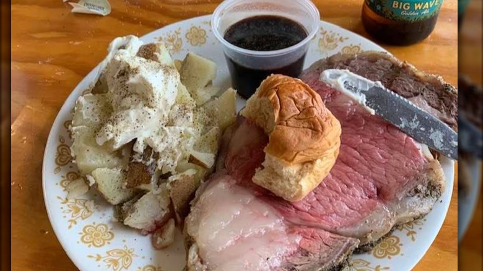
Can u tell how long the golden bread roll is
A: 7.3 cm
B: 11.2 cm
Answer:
A
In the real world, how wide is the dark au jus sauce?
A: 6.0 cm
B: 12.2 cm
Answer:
A
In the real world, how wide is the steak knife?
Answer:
1.8 cm.
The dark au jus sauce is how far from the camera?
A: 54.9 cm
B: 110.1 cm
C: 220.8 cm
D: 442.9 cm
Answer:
A
